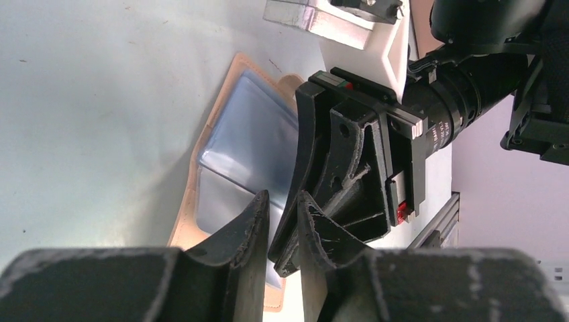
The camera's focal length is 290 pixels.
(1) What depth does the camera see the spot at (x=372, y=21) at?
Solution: 122 mm
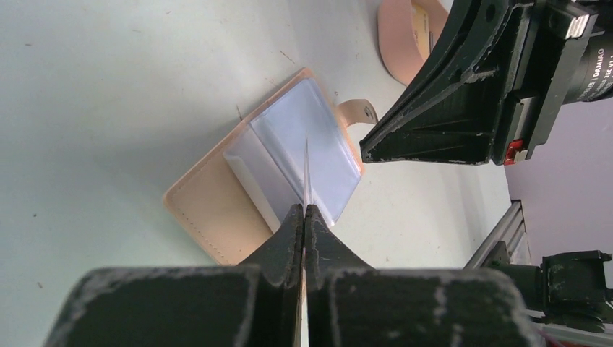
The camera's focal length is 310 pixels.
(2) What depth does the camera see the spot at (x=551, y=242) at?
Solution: 683 mm
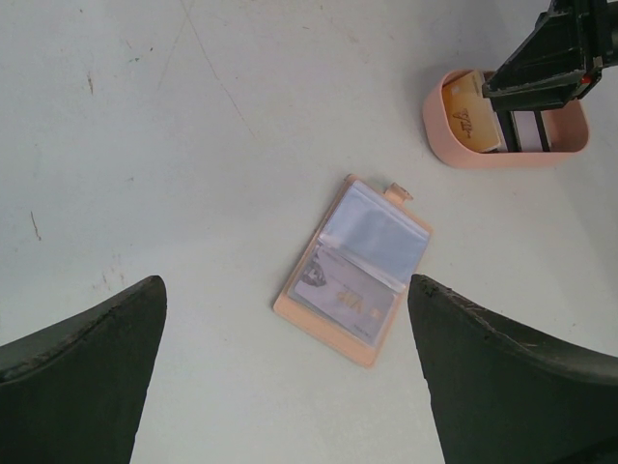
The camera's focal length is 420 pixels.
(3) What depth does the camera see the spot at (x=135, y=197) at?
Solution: 355 mm
